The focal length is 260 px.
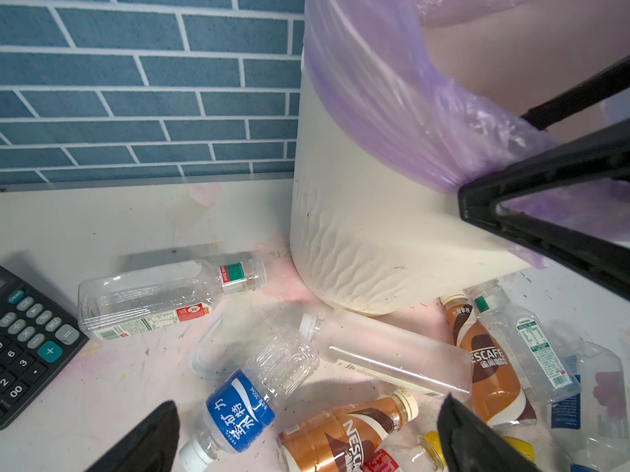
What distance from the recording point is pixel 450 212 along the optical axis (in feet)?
0.428

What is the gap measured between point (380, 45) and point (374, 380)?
0.336 meters

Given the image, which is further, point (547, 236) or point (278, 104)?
point (278, 104)

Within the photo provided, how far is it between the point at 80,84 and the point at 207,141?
16.1 centimetres

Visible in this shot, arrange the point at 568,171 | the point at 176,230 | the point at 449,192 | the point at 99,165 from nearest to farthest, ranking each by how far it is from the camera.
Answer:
the point at 568,171, the point at 449,192, the point at 176,230, the point at 99,165

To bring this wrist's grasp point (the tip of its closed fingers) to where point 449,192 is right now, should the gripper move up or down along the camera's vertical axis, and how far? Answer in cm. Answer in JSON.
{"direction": "up", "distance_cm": 7.5}

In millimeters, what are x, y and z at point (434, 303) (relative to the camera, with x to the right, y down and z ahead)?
(181, 98, 401)

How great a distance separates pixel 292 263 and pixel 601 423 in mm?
418

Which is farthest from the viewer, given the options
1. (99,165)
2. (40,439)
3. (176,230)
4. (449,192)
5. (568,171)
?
(99,165)

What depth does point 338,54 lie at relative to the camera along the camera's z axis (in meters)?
0.120

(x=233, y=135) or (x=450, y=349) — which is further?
(x=233, y=135)

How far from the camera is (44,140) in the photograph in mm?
391

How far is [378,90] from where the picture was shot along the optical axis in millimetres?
109

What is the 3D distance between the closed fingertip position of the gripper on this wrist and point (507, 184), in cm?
10.4

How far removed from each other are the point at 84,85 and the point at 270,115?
0.240m

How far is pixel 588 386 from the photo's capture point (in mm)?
329

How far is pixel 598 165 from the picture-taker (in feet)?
0.257

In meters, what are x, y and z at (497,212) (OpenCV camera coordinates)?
(0.070, -0.008, 0.104)

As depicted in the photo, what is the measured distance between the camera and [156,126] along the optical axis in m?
0.409

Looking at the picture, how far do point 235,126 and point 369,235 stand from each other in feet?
1.132

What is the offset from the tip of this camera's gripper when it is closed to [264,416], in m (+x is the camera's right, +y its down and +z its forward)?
(-0.047, 0.113, 0.164)

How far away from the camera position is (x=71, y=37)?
0.306m

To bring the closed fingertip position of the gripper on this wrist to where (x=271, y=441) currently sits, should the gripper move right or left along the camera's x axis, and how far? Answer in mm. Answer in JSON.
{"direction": "left", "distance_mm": 46}

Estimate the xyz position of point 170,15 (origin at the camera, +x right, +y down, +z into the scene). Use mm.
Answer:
(-161, -228, 310)

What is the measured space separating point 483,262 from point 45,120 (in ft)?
1.792

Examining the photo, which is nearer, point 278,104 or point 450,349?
point 450,349

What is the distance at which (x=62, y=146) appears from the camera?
40.3 centimetres
